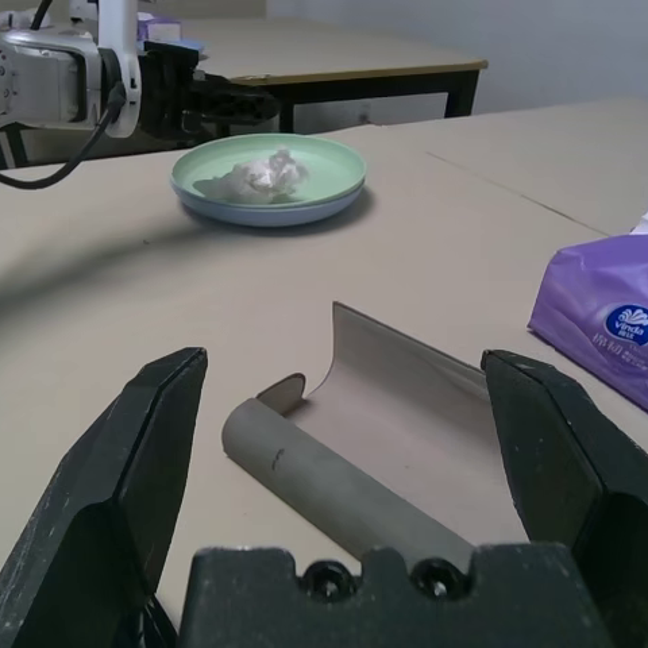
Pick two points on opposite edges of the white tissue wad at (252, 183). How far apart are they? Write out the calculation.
Real span ≈ 8.7 cm
Endpoints: (212, 199), (303, 165)
Span in the image = √((303 - 212)² + (199 - 165)²) = 97 px
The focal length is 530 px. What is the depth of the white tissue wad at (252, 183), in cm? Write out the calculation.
Depth = focal length · real span / span in the image = 530 · 8.7 / 97 = 47.5 cm
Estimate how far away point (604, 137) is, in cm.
76.4
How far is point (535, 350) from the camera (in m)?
0.330
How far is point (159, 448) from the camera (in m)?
0.094
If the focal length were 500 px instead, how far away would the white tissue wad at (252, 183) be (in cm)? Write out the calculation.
Depth = focal length · real span / span in the image = 500 · 8.7 / 97 = 44.8 cm
